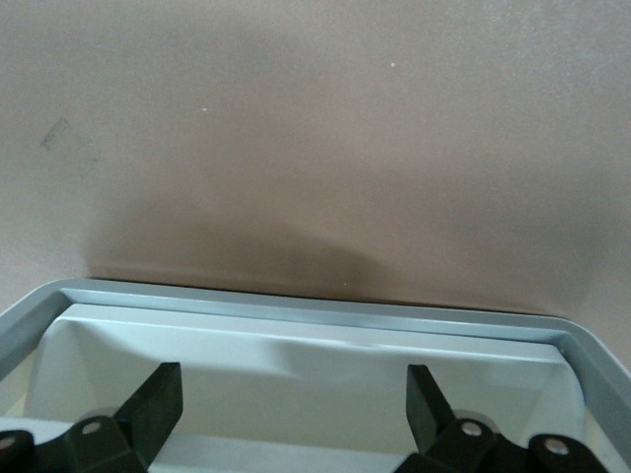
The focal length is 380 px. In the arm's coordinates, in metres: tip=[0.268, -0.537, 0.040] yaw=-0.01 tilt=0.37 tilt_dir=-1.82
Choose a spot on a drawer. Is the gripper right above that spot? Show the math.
Drawer: pixel (316, 340)
Where the gripper would land: (301, 350)
Offset right in the picture ~ 0.007 m
Offset up in the picture ~ 0.006 m
Picture right, in the arm's axes = (cos(yaw), sin(yaw)) = (cos(-0.01), sin(-0.01)) = (1.000, -0.010)
Picture up, in the arm's axes = (-sin(yaw), cos(yaw)) = (0.010, 1.000)
Move = offset right * picture right + offset up * picture up = 0.007 * (1.000, -0.010) + 0.006 * (0.010, 1.000) = (0.007, 0.006) m
New position = tip + move = (0.268, -0.537) + (0.007, 0.006) = (0.275, -0.531) m
Length of the move = sqrt(0.007**2 + 0.006**2) = 0.009 m
Lined up (within 0.02 m)? 0.009 < 0.02, so yes
